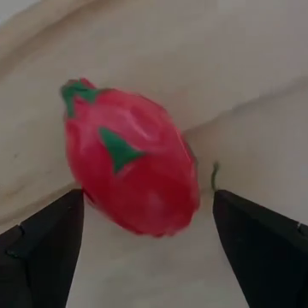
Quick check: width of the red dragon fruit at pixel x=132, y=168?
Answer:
Around 4.7 cm
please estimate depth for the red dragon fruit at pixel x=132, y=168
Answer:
Around 9.7 cm
